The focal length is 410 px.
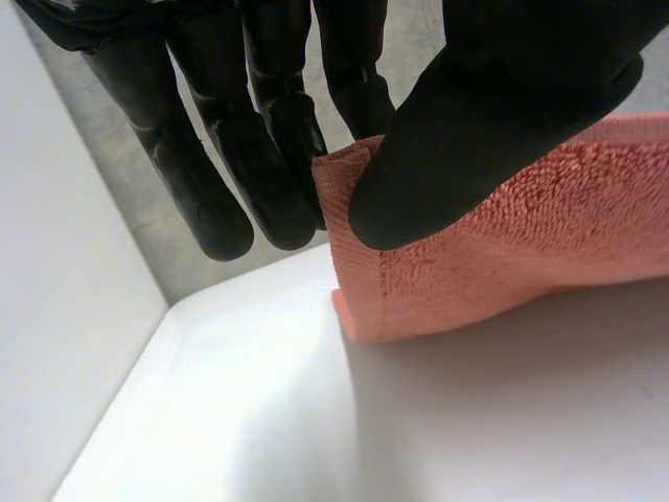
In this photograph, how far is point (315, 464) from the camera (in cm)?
26.6

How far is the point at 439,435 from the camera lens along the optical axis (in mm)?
253

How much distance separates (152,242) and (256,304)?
0.244m

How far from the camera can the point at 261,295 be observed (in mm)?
590

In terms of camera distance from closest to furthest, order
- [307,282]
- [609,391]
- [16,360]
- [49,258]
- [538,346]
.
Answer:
[609,391] < [538,346] < [16,360] < [49,258] < [307,282]

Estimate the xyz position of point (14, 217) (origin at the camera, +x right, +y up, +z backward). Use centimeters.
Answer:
(-33.0, 3.8, -41.7)

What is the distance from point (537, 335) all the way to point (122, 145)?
626 millimetres

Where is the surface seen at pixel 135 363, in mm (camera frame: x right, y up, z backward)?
(-256, -139, -522)

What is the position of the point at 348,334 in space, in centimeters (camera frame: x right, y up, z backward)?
(1.3, -7.7, -39.8)

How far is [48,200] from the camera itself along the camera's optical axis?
484 millimetres

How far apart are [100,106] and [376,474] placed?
638 mm

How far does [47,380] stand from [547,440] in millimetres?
413

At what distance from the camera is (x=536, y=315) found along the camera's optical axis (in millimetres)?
325

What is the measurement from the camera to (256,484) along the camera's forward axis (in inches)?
10.54

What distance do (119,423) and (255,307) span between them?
0.208m

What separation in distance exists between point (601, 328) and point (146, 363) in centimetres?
48.6

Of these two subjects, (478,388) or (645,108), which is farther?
(645,108)

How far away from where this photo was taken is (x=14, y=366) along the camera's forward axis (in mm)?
348

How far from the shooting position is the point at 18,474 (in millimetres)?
314

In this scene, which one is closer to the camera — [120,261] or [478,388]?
[478,388]

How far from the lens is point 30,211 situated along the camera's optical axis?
445 mm

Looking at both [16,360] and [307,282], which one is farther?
[307,282]

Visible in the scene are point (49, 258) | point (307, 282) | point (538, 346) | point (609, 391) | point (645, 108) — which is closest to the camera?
point (609, 391)
